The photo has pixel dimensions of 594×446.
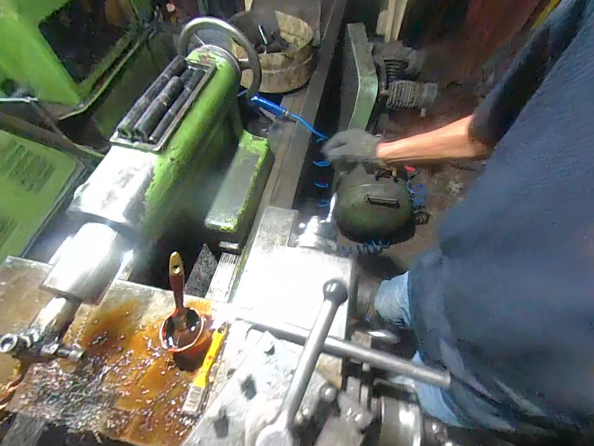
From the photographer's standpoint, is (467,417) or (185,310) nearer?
(185,310)

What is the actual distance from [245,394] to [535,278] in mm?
311

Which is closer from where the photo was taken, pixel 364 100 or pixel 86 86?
pixel 364 100

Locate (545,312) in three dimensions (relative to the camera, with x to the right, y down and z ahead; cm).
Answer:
(23.5, 8.5, 26.0)

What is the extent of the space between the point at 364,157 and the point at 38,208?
4.297 feet

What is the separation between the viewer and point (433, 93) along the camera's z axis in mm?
1006

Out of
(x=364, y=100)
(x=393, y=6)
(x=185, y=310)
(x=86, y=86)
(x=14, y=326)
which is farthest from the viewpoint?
(x=393, y=6)

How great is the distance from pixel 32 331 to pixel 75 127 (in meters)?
1.319

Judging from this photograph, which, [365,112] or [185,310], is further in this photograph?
[365,112]

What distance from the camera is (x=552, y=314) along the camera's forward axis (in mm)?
253

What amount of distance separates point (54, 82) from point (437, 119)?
5.133 feet

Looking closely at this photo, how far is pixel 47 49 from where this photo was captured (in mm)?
1053

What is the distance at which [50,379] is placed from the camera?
413mm

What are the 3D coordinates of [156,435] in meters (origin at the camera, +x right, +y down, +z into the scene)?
(-0.195, 0.295, 0.382)

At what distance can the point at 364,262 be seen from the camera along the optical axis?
145.8 cm

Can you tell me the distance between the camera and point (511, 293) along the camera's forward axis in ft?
0.993

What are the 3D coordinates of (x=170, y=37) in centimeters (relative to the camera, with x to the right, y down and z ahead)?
(-80.8, -118.3, 175.2)

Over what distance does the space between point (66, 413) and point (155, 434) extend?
132 millimetres

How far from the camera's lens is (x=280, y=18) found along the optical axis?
3.400 feet

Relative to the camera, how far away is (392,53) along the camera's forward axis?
3.804ft

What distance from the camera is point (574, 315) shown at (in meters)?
0.233

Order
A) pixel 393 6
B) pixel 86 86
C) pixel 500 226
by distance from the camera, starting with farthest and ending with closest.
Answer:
pixel 393 6
pixel 86 86
pixel 500 226

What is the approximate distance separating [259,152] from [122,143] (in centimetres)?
33.9
